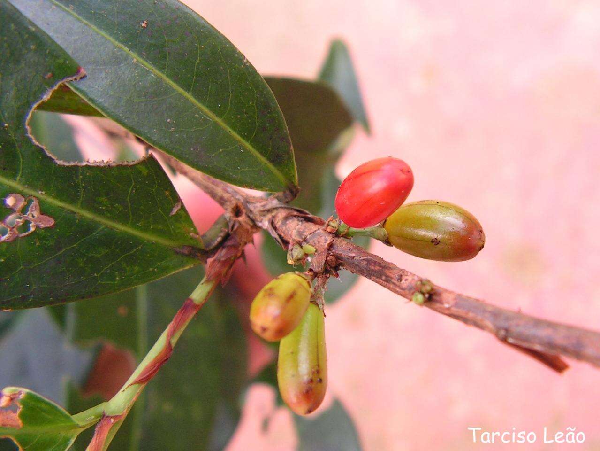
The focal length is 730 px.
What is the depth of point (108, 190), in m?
0.094
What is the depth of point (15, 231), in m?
0.090
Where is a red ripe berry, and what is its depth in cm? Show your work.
Position in the image: (373, 191)
Opposite edges: (339, 217), (408, 165)
Span in pixels = sqrt((408 - 339)**2 + (217 - 165)**2) = 86 px
Physical span ~ 1.0 cm
Depth = focal length * physical span / span in pixels = 730 * 1.0 / 86 = 8.5 cm
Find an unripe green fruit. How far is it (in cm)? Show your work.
Position in the image: (303, 363)
Opposite edges: (299, 414), (311, 304)
Span in pixels = sqrt((311 - 299)**2 + (414 - 304)**2) = 111 px
Physical span ~ 1.3 cm
Depth = focal length * physical span / span in pixels = 730 * 1.3 / 111 = 8.5 cm
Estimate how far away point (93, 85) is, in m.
0.090
